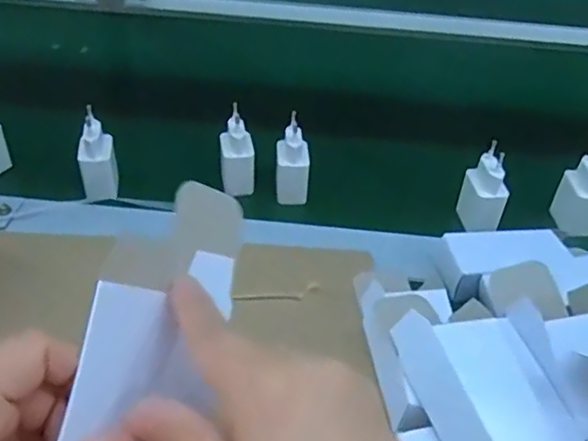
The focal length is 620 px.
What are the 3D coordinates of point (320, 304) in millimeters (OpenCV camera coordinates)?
(20, 63, 469)

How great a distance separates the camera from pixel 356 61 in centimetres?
80.3

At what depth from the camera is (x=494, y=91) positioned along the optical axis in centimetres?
82.2

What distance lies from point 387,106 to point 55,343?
674 mm

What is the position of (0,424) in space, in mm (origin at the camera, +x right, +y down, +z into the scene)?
(-95, 66, 201)

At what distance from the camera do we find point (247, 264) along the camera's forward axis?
446 millimetres

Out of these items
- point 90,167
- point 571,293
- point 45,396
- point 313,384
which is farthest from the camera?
point 90,167

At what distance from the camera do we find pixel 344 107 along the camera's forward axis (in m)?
0.83

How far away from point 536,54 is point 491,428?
2.028 ft

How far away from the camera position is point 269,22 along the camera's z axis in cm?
78.0

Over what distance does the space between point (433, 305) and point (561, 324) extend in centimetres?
7.8

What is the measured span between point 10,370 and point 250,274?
9.94 inches

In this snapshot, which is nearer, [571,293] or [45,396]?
[45,396]

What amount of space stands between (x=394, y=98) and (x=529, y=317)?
1.603 ft

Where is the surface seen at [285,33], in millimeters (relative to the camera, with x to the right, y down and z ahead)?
(-11, -234, 779)

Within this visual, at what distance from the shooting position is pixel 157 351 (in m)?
0.24

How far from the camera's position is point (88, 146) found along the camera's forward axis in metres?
0.52

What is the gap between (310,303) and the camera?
46.8cm

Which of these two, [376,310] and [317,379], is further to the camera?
[376,310]

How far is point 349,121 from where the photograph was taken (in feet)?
2.74

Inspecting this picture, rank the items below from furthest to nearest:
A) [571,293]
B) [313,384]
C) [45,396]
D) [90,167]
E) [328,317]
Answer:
[90,167] → [328,317] → [571,293] → [45,396] → [313,384]

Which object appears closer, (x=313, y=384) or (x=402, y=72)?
(x=313, y=384)

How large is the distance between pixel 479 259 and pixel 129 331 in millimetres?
304
